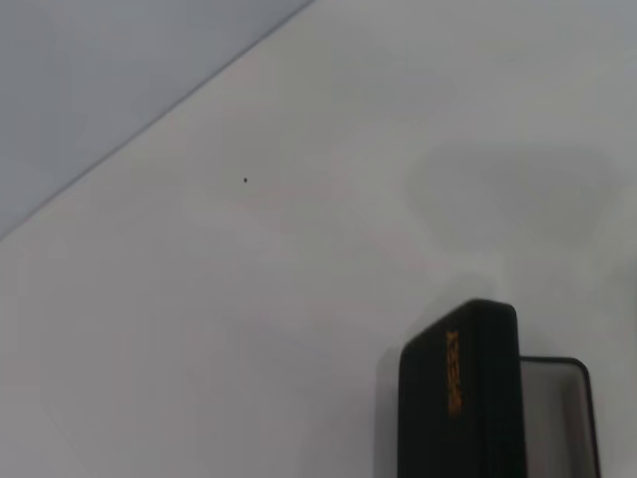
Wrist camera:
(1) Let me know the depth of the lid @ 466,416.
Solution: 23.6 centimeters
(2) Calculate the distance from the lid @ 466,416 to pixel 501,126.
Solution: 19.8 centimeters
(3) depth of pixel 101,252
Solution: 36.4 centimeters
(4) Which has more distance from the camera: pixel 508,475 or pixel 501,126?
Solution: Pixel 501,126
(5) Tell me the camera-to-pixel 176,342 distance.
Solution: 33.6 centimeters
